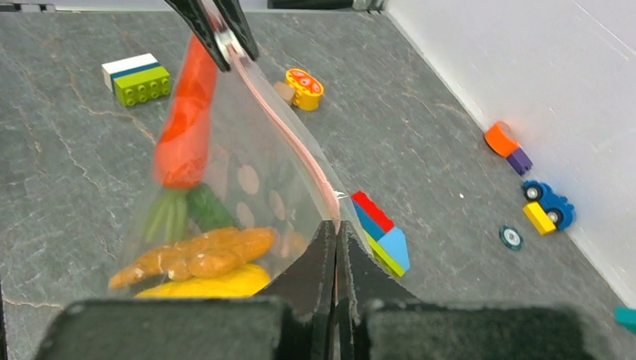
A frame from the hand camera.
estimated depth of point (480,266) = 0.514 meters
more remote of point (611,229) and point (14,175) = Point (611,229)
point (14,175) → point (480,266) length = 0.553 meters
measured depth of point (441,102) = 0.718 meters
